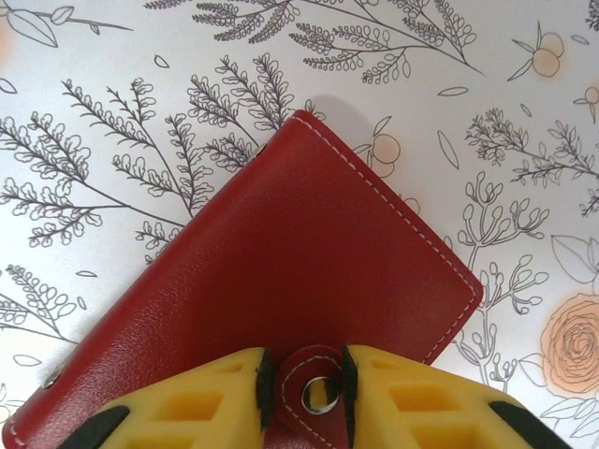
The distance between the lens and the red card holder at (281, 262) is 9.2 centimeters.
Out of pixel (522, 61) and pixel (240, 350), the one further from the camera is pixel (522, 61).
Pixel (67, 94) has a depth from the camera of 9.3 centimeters.
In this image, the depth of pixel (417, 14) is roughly 11.2 centimeters.
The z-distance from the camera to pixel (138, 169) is 9.8 centimeters.
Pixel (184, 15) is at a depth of 9.8 centimeters.
